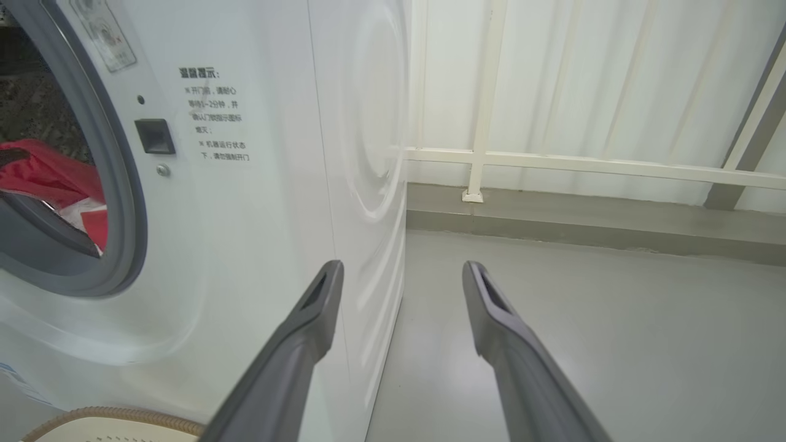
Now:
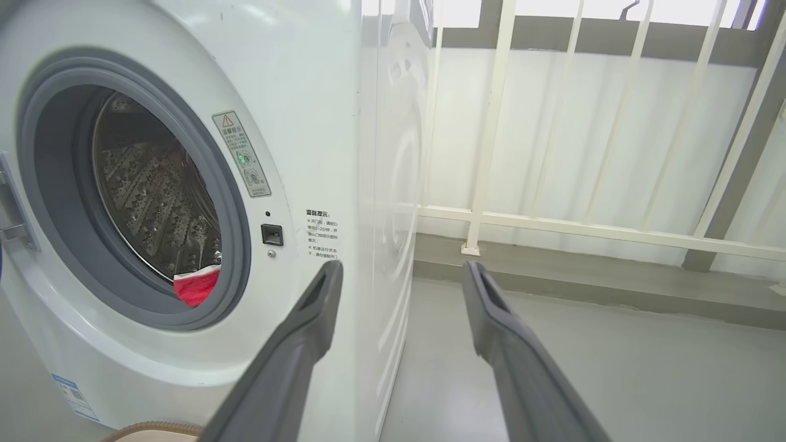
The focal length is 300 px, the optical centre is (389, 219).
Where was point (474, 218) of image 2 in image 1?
[477, 159]
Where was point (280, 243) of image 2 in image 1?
[170, 150]
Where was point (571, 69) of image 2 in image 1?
out of view
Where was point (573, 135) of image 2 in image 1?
[590, 54]
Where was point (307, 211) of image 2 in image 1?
[181, 71]
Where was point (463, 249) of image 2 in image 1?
[464, 196]
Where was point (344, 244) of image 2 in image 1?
[254, 130]
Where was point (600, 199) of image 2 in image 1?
[619, 130]
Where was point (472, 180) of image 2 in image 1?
[473, 115]
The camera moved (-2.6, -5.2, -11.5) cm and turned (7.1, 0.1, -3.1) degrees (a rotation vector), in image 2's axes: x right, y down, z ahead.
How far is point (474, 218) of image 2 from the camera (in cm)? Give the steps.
Same point in image 1: (477, 159)
Lens distortion: small
With the camera's turn undone = (477, 159) rotated by (-7.1, -0.1, 3.1) degrees = (477, 202)
Shift in y = 202 - 218 = -16 px
Pixels from centre = 202 - 219 = -17 px
Depth = (focal length * move down - pixels from centre * move ahead) / shift = (300 * (-5.2) - (-17) * (-11.5)) / (-16) = (-1560 - 195.5) / (-16) = -1755.5 / (-16) = 109.7 cm
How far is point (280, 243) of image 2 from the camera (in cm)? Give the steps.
Same point in image 1: (170, 150)
Lens distortion: small
With the camera's turn undone = (170, 150) rotated by (-7.1, -0.1, 3.1) degrees = (177, 177)
Shift in x = 177 - 280 = -103 px
Pixels from centre = 177 - 389 = -212 px
Depth = (focal length * move right - pixels from centre * move ahead) / shift = (300 * (-2.6) - (-212) * (-11.5)) / (-103) = (-780 - 2438) / (-103) = -3218 / (-103) = 31.2 cm
